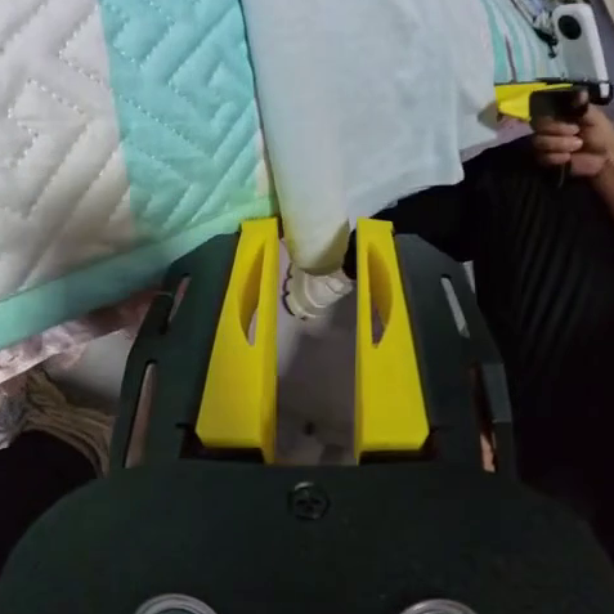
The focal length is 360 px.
Prompt: How far away does the spot at [604, 31] sit from the point where this was shot in cm? Round it. Don't use digits.
Response: Sixty-nine centimetres.

Prompt: distance from camera to the spot at [84, 28] in cm? Round it. Don't use digits.
Response: Eight centimetres.

Prompt: The spot at [135, 139] is how far from the spot at [84, 28] in cm? Round it. Don't use digits.
Response: Four centimetres.

Prompt: Which is farther from the spot the photo was taken from, the spot at [135, 139] or the spot at [1, 158]?
Response: The spot at [135, 139].

